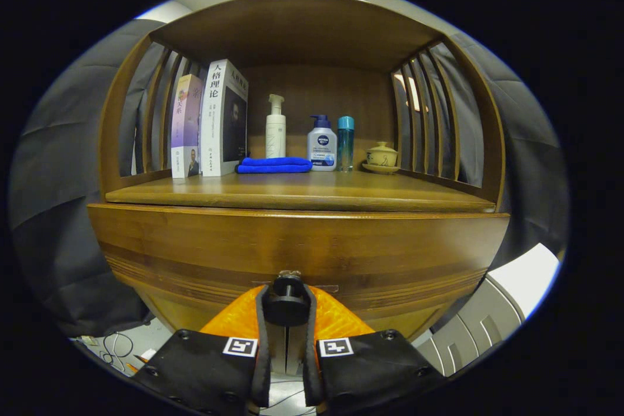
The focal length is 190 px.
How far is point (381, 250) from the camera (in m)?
0.158
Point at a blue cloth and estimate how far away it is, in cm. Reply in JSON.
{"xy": [282, 165], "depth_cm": 33.9}
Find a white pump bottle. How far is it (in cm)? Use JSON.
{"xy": [276, 119], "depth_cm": 36.1}
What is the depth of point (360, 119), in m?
0.438
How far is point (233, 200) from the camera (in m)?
0.170
